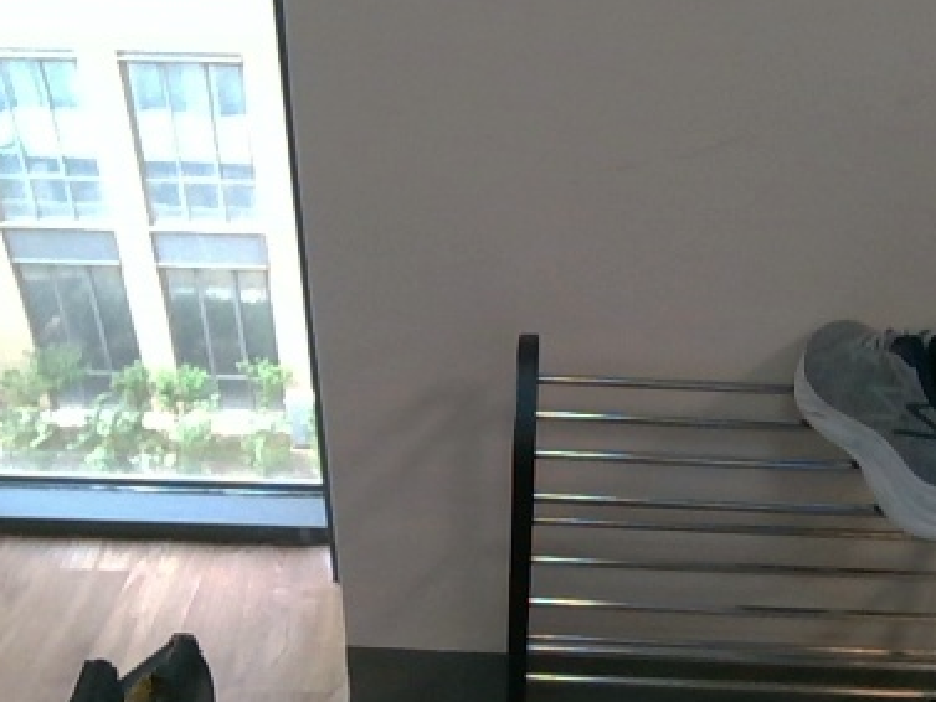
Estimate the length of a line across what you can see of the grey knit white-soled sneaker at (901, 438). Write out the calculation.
True size ≈ 13.1 cm
Endpoints: (888, 514), (919, 335)
Apparent size = √((919 − 888)² + (514 − 335)²) = 182 px
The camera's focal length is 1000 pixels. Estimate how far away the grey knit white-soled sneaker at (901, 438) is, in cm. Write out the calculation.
Depth = focal length × true size / apparent size = 1000 × 13.1 / 182 = 72.0 cm
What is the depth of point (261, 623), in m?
1.261
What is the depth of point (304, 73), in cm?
71.6
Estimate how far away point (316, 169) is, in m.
0.754
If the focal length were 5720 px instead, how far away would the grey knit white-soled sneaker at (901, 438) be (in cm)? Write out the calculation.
Depth = focal length × true size / apparent size = 5720 × 13.1 / 182 = 411.7 cm
